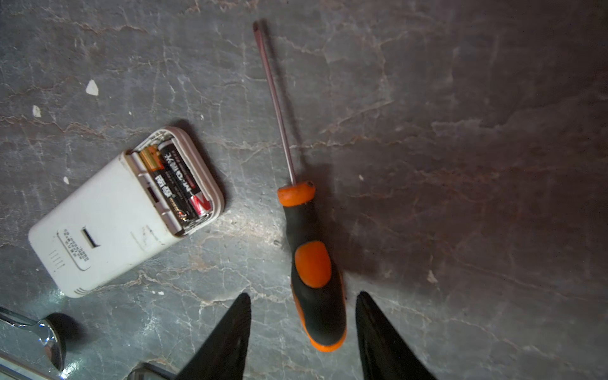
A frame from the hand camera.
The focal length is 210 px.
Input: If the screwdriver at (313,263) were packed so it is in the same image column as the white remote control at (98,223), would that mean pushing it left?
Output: Yes.
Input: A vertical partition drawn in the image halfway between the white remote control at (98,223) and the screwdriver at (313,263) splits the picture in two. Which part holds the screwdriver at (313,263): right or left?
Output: Right.
